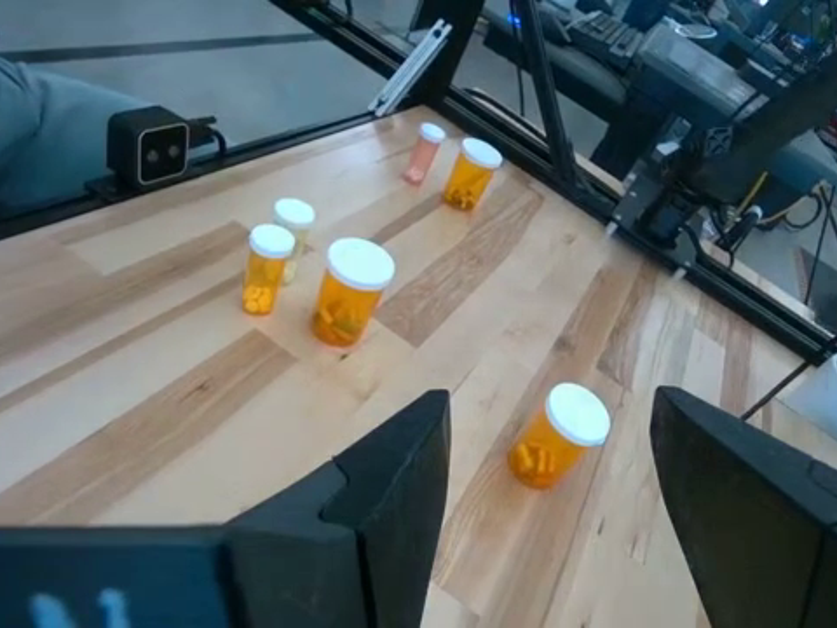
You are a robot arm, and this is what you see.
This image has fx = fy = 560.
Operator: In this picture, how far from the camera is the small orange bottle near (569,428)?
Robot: 0.35 meters
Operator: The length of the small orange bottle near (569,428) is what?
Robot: 0.08 meters
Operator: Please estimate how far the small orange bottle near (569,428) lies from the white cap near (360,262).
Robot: 0.17 meters
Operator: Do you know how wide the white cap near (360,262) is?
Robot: 0.04 meters
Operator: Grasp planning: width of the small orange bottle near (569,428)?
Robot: 0.04 meters
